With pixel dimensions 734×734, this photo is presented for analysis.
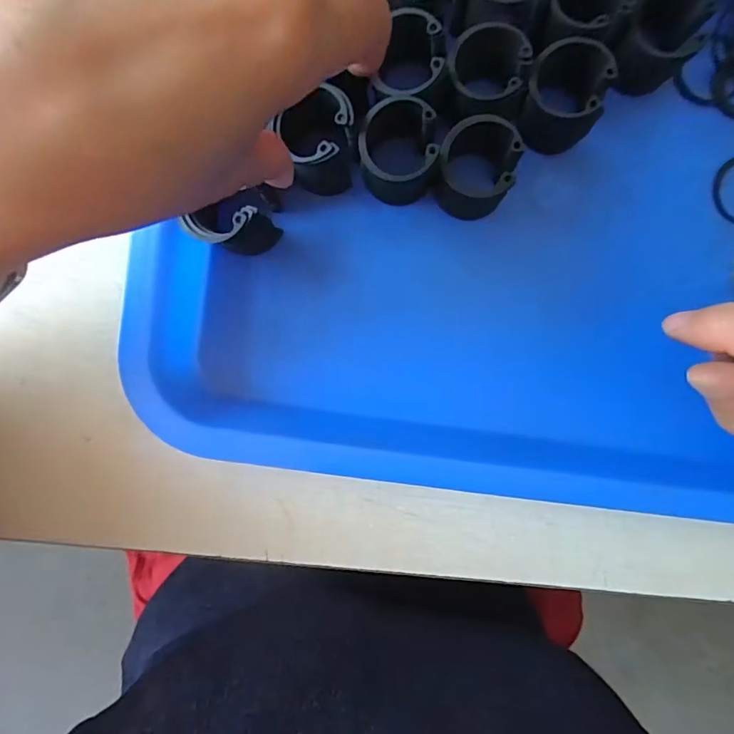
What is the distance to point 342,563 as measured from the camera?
26.0 cm

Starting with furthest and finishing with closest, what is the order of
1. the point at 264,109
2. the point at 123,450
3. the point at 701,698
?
the point at 701,698 > the point at 123,450 > the point at 264,109

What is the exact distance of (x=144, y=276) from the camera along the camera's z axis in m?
0.21

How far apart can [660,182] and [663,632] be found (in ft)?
3.65

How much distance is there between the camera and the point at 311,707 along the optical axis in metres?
0.19

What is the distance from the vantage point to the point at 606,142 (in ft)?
0.82

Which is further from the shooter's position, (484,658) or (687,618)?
(687,618)

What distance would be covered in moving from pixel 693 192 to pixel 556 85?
91 mm

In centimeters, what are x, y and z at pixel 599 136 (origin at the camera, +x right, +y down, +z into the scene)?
(11.9, -11.8, 25.0)

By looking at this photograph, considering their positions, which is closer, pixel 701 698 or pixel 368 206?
pixel 368 206

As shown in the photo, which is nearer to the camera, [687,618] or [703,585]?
[703,585]

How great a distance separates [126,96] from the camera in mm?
104

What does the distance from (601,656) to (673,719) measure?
0.502 ft

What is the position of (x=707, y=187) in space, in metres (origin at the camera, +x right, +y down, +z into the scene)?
(0.178, -0.093, 0.255)

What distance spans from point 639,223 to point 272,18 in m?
0.21

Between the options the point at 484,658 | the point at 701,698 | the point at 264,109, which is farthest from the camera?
the point at 701,698

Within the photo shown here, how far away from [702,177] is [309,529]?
276mm

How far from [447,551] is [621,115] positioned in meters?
0.24

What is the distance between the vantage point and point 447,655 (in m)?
0.22

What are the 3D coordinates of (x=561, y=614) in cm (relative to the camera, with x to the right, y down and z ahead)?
(17.0, 21.7, 42.8)

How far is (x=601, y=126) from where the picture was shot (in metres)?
0.25

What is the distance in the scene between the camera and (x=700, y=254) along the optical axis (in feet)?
0.82

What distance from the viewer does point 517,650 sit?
0.23m
